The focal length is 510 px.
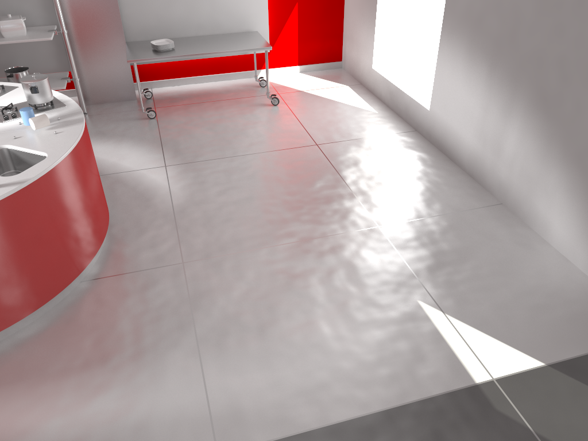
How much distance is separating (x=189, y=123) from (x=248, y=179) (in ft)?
4.75

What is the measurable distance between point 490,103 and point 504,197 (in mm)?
772

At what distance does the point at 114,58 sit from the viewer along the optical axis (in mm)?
5871

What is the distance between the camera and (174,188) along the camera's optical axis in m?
4.46

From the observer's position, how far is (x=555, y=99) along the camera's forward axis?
3.45m

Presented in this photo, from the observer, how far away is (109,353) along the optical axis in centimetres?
293

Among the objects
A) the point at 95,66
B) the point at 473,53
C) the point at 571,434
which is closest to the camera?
the point at 571,434

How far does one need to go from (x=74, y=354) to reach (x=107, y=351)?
0.60ft

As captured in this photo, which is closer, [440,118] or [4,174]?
[4,174]

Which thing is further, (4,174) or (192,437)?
(4,174)

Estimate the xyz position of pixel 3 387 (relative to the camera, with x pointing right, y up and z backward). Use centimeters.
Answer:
(-156, -90, -274)

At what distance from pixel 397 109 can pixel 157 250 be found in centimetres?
329

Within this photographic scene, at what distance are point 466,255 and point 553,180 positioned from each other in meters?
0.81

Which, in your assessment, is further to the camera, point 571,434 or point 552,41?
point 552,41

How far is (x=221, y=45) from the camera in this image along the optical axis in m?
5.69

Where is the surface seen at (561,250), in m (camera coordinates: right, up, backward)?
(1.91, -0.21, -3.63)

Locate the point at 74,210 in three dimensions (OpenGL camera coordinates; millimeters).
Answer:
(-1391, 64, -3224)

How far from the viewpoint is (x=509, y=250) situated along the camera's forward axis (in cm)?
367

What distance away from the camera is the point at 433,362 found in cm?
285

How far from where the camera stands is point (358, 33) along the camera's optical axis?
21.0 ft

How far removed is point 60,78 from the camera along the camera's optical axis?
5.63m

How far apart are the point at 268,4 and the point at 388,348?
495 cm

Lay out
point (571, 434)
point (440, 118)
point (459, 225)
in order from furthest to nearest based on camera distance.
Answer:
point (440, 118)
point (459, 225)
point (571, 434)
